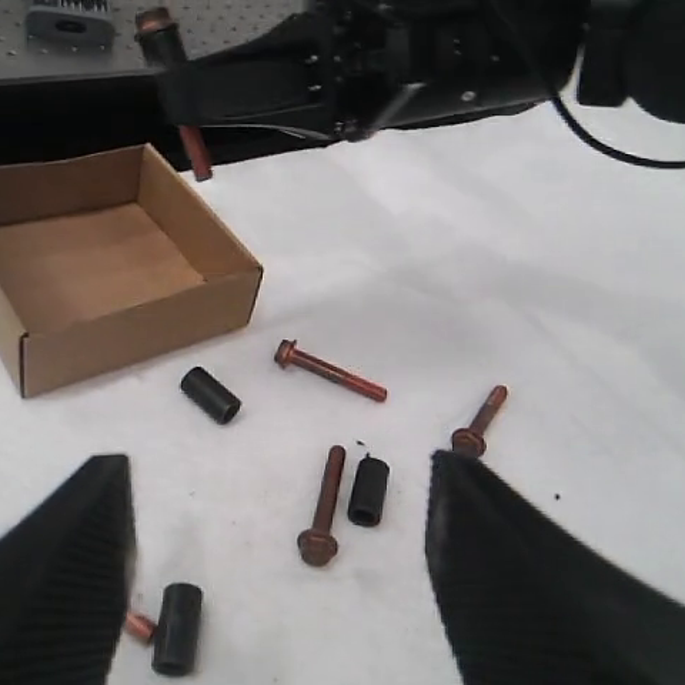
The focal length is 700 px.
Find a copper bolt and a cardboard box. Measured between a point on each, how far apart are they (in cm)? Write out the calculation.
Copper bolt: at (288, 356), depth ≈ 43.4 cm
Cardboard box: at (94, 264), depth ≈ 47.1 cm
Offset across the image ≈ 14.2 cm
Depth offset = 47.1 - 43.4 = 3.7 cm
Straight-line distance = sqrt(offset across the image^2 + depth offset^2) = sqrt(14.2^2 + 3.7^2) = 14.7 cm
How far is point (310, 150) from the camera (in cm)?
65.3
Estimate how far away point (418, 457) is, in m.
0.412
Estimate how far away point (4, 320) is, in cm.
36.3
